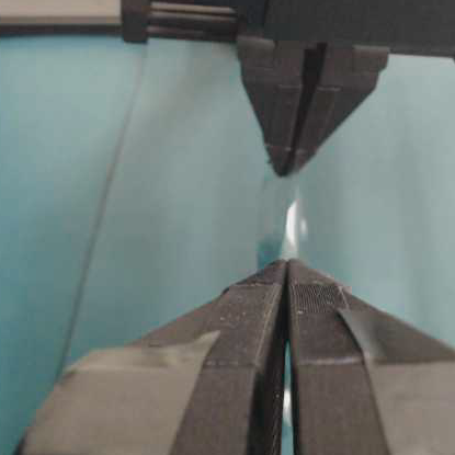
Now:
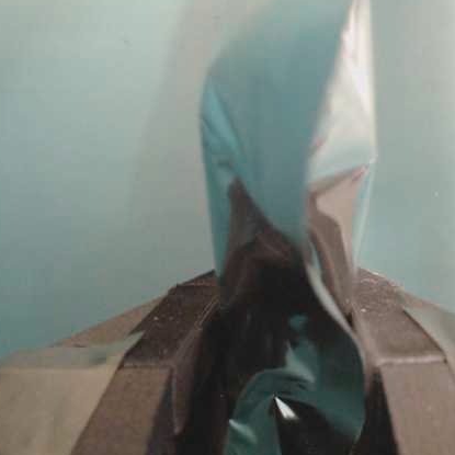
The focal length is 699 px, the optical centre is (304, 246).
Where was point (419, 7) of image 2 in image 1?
[339, 223]
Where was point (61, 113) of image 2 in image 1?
[191, 283]
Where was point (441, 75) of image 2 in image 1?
[348, 254]
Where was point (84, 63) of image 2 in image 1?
[197, 261]
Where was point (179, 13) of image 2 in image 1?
[234, 235]
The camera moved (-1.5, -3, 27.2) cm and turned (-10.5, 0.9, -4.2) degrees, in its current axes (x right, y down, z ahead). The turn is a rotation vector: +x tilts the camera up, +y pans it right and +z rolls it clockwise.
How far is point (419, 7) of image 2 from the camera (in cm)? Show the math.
Match in image 1: (339, 223)
Lens distortion: small
Corrected for the turn = (339, 223) rotated by (10.5, -0.9, 4.2) degrees = (335, 95)
Disparity in y = 95 − 7 = 88 px
Pixels from centre = 95 − 246 = -151 px
Depth = (focal length × move down − pixels from centre × move ahead) ÷ disparity = (699 × (-3) − (-151) × 27.2) ÷ 88 = (-2097 − (-4107.2)) ÷ 88 = 2010.2 ÷ 88 = 22.8 cm
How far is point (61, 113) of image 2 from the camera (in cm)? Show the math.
Match in image 1: (191, 283)
Lens distortion: small
Corrected for the turn = (191, 283) rotated by (10.5, -0.9, 4.2) degrees = (181, 145)
Disparity in x = 181 − 61 = 120 px
Pixels from centre = 181 − 304 = -123 px
Depth = (focal length × move right − pixels from centre × move ahead) ÷ disparity = (699 × (-1.5) − (-123) × 27.2) ÷ 120 = (-1048.5 − (-3345.6)) ÷ 120 = 2297.1 ÷ 120 = 19.1 cm
